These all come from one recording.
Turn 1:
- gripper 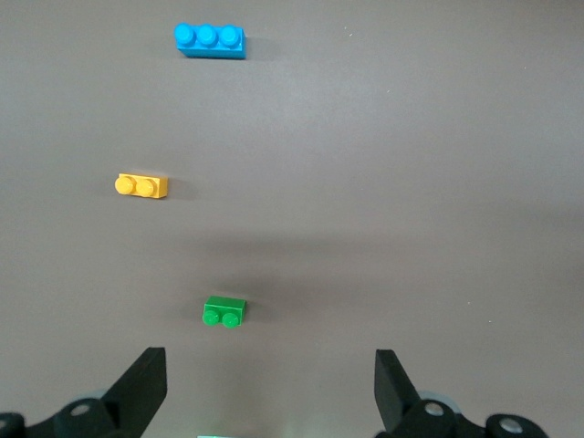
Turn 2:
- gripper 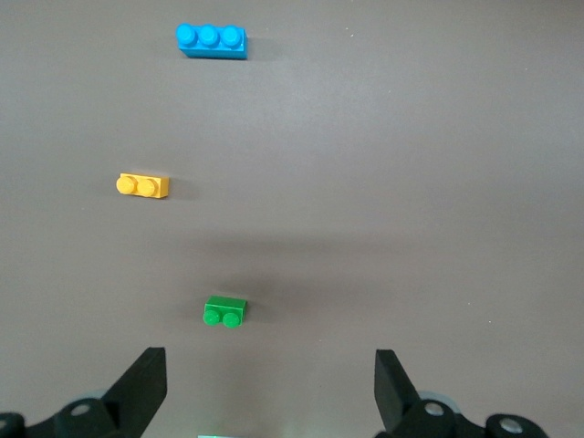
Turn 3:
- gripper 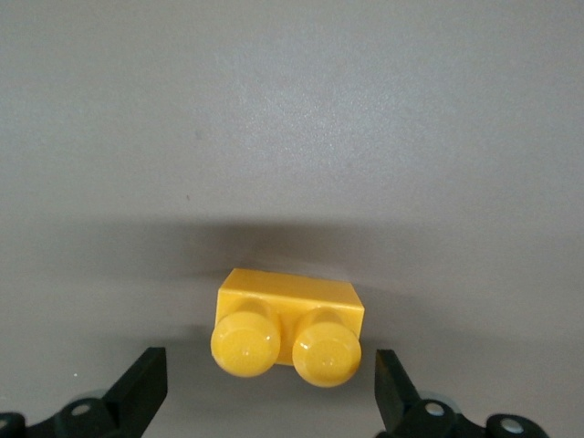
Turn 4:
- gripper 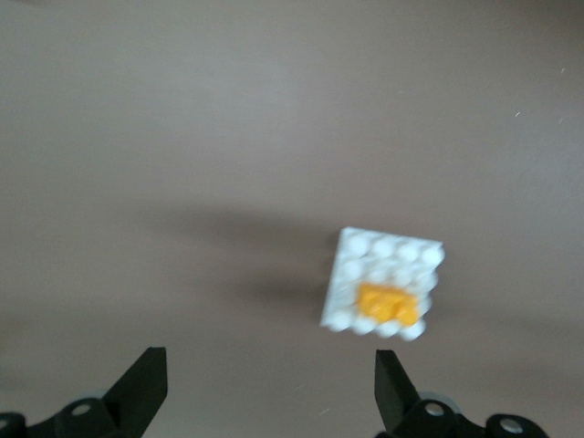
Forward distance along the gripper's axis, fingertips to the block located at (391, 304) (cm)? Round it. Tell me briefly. About 25 cm along the axis.
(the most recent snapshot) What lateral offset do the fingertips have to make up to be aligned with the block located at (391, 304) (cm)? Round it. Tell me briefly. Roughly 12 cm right.
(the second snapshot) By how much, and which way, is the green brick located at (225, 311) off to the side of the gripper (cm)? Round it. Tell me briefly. That's 10 cm left.
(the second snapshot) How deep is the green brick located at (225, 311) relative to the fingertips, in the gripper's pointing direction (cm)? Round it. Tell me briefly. Something like 41 cm.
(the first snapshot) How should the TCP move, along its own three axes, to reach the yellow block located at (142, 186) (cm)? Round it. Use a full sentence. The move is 22 cm left, 8 cm up and 38 cm forward.
